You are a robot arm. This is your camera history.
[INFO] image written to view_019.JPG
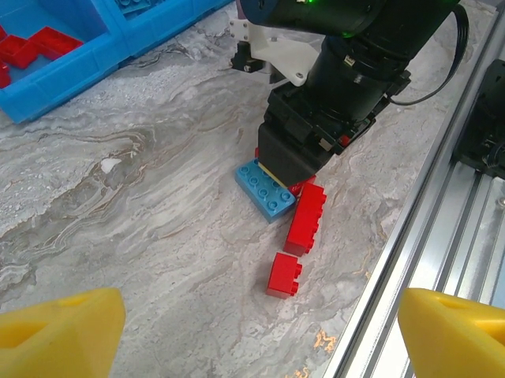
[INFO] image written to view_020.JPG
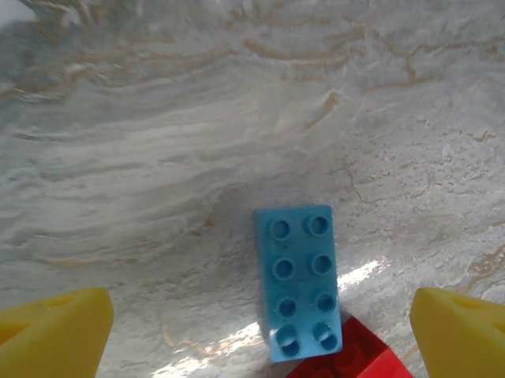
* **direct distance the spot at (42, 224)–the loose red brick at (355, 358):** 5.8in
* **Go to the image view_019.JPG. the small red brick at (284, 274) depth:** 10.2in
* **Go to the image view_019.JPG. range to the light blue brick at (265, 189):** 12.1in
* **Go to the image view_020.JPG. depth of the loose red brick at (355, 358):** 5.1in
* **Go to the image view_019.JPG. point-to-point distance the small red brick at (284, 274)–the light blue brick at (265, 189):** 3.4in
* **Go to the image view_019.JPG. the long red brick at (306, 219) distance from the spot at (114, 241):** 7.3in
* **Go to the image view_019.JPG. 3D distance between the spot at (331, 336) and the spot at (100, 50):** 15.2in
